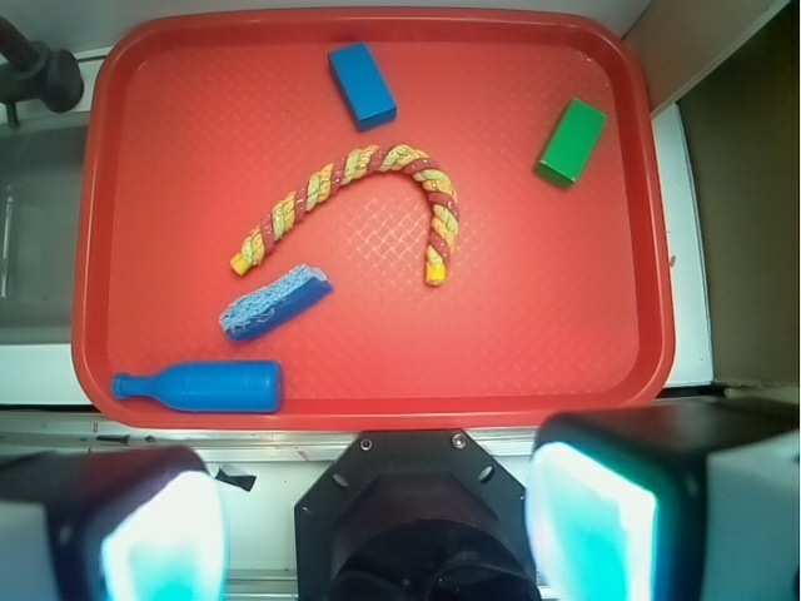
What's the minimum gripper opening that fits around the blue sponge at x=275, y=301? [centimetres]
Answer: About 2.7cm, judging by the image.
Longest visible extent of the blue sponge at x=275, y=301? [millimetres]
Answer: About 71mm.
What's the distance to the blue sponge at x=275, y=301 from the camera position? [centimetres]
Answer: It's about 25.7cm away.
